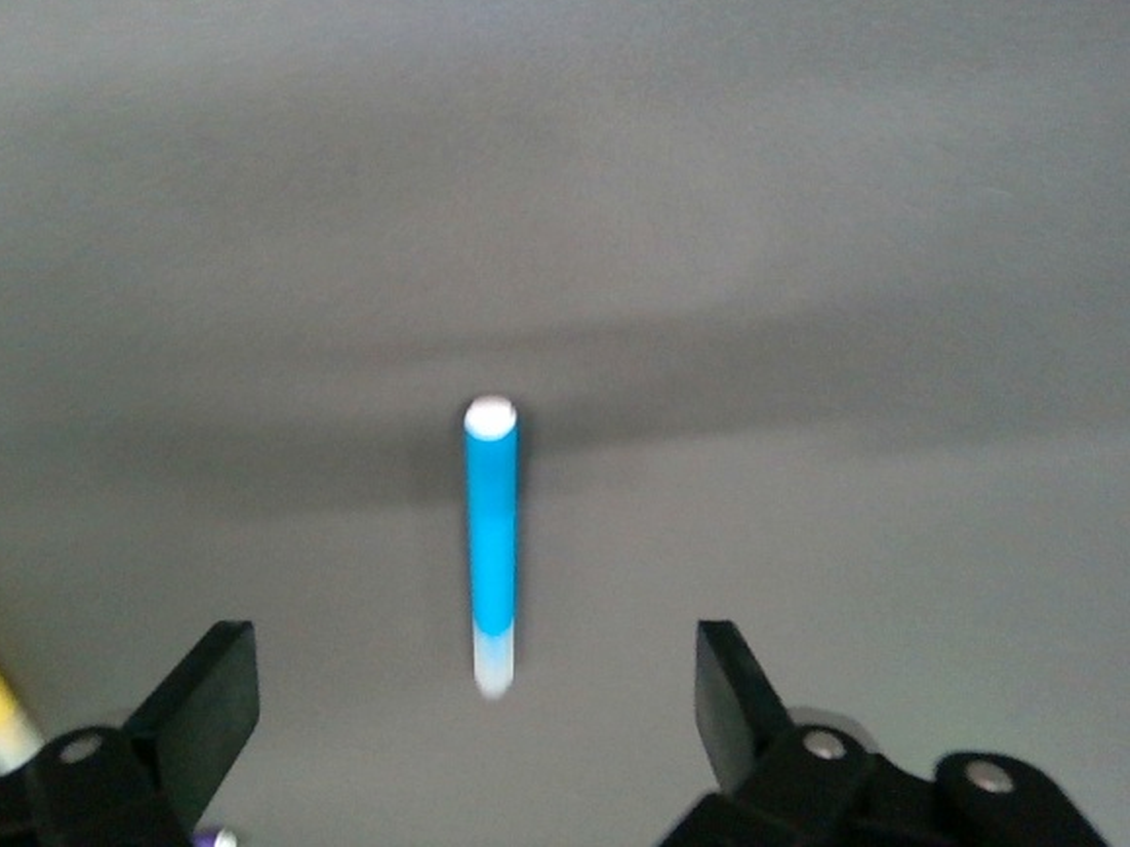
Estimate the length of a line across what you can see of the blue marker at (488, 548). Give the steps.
Real size ≈ 1.6 cm
Edge pixels: (469, 548), (518, 548)
Size in pixels = 518 − 469 = 49 px
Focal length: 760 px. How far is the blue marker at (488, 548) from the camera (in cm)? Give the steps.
Distance = focal length × real size / size in pixels = 760 × 1.6 / 49 = 24.8 cm
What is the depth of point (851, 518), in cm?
24.9
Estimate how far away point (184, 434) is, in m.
0.238
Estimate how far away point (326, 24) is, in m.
0.172
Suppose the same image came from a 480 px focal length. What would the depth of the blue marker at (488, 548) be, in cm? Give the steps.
Distance = focal length × real size / size in pixels = 480 × 1.6 / 49 = 15.7 cm
